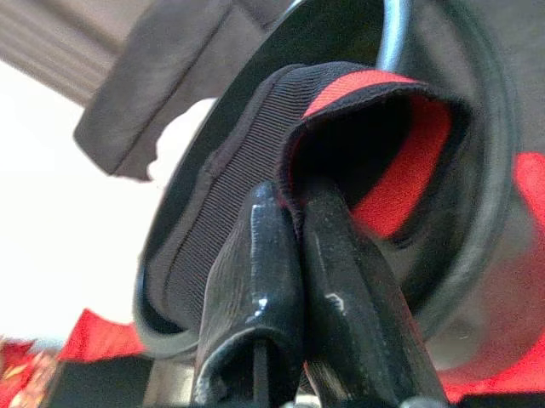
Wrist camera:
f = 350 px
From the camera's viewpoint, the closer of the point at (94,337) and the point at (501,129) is the point at (501,129).
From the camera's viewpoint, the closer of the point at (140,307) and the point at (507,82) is the point at (507,82).
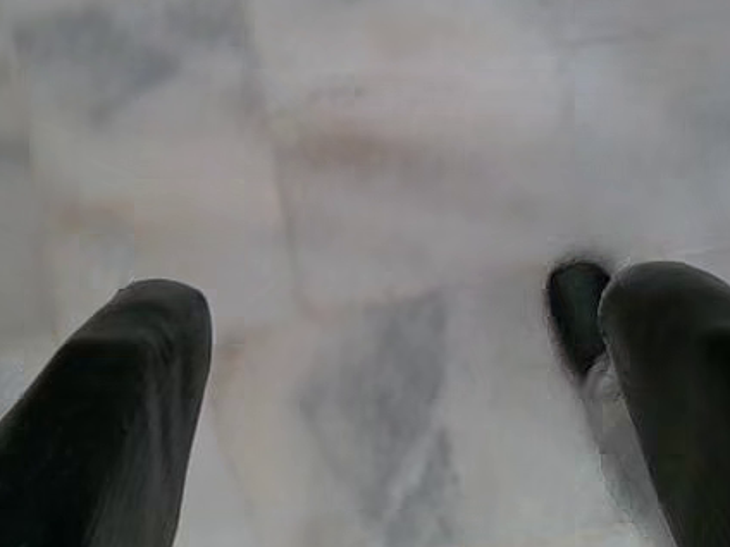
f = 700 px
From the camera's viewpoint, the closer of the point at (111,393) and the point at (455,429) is the point at (111,393).
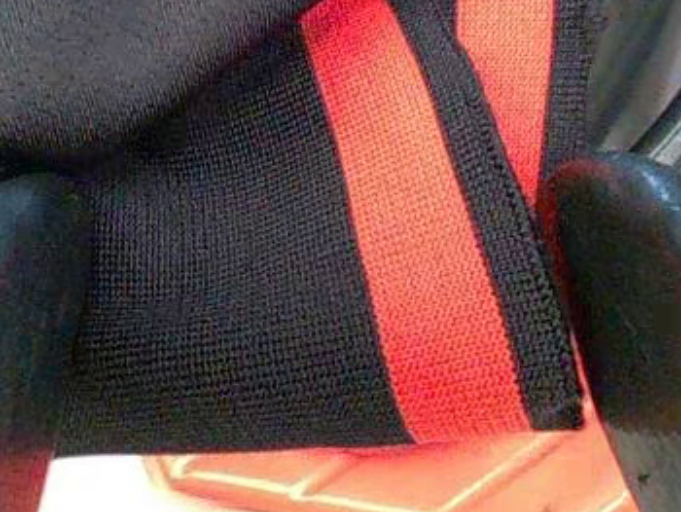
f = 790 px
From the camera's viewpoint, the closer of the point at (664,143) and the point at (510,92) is the point at (510,92).
